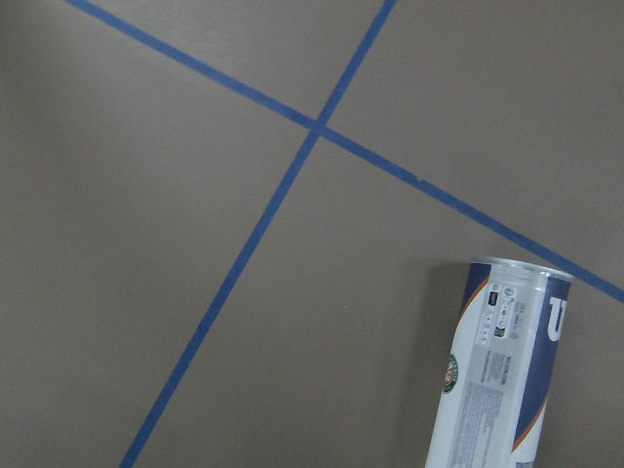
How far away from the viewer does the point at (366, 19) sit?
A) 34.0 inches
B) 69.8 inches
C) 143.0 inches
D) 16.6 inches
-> D
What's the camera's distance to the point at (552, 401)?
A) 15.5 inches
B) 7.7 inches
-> A
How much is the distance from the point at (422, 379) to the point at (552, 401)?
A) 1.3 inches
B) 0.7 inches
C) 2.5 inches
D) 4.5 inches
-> D
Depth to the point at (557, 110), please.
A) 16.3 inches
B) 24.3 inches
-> A
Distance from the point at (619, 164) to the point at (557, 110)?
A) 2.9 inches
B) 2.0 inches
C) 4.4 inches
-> A
